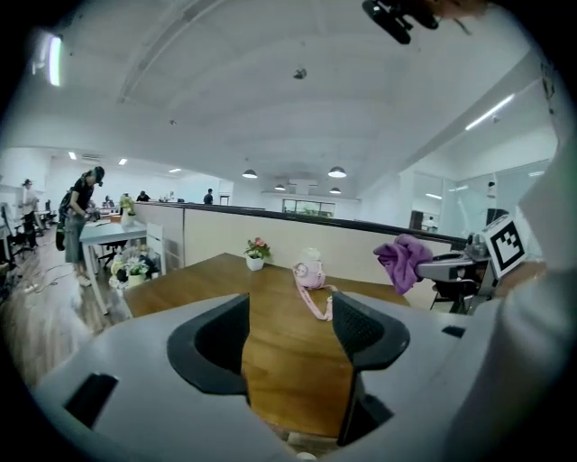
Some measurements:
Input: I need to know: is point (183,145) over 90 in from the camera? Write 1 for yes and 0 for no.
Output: 1
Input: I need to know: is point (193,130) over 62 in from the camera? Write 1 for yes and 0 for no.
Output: 1
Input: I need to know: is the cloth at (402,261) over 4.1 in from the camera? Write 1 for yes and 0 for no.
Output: 1
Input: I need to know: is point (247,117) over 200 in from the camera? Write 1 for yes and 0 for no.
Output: 0
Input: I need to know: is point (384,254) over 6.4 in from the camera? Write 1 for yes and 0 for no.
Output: 1
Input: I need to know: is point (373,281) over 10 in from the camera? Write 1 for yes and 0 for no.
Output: 1
